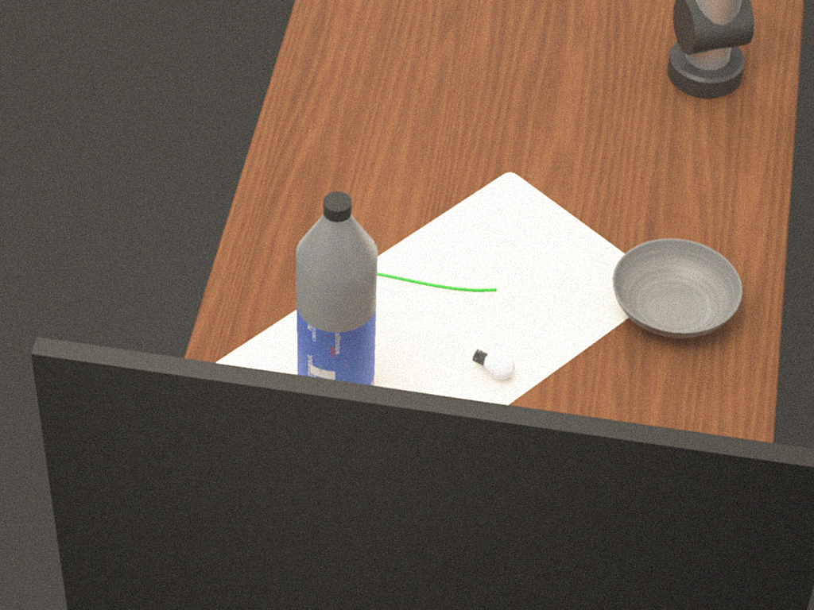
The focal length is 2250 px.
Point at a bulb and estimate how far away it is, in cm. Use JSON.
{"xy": [495, 363], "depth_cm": 259.0}
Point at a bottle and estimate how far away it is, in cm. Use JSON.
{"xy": [336, 296], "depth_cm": 240.1}
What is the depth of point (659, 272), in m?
2.720
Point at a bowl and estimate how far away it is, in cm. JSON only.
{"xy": [676, 287], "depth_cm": 271.1}
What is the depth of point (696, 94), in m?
2.942
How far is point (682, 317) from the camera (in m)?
2.678
